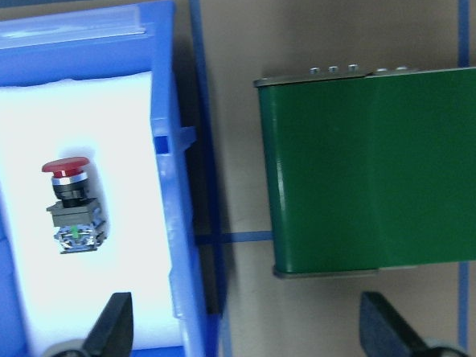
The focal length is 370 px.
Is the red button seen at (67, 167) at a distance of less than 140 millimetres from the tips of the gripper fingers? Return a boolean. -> false
